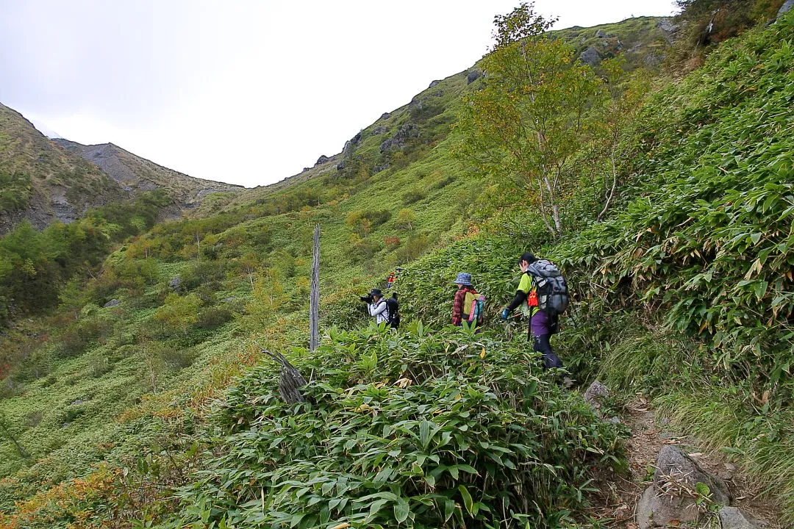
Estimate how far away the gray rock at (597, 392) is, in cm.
418.4
